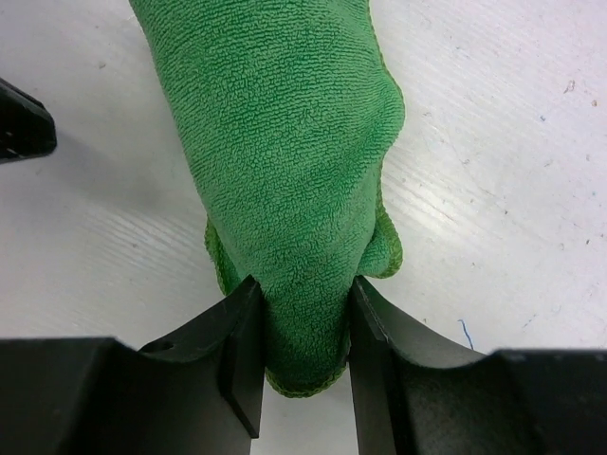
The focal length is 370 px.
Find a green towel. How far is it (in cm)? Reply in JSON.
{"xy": [283, 95], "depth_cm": 10.7}
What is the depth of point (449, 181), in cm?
18.0
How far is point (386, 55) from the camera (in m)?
0.17
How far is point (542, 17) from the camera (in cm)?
17.6
